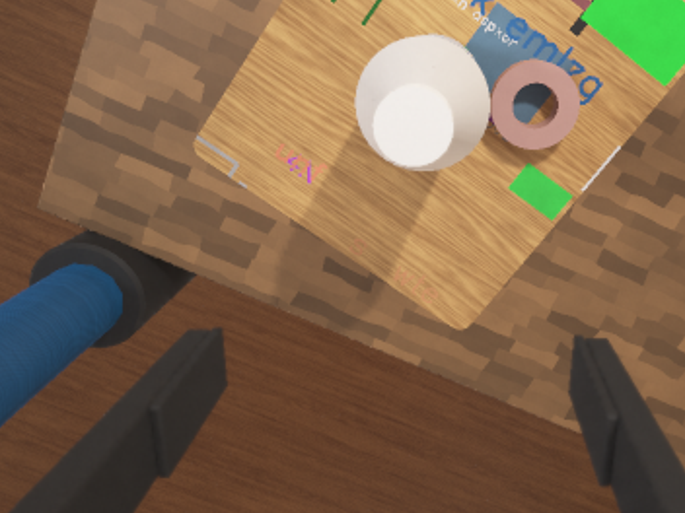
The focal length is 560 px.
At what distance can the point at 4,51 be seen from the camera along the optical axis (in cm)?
120.0

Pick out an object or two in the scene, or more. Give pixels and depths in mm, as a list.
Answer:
- bottle [419,109]: 200 mm

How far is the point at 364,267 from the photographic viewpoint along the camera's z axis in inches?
17.89

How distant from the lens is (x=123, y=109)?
44.2 centimetres

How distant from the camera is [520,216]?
41.3 cm

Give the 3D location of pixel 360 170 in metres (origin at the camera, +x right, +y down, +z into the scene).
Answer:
(0.016, -0.067, 0.424)

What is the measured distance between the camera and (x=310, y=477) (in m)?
1.474

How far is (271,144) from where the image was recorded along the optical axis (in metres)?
0.430

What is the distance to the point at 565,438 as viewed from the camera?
1.306 metres

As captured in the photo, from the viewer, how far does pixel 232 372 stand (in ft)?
4.581
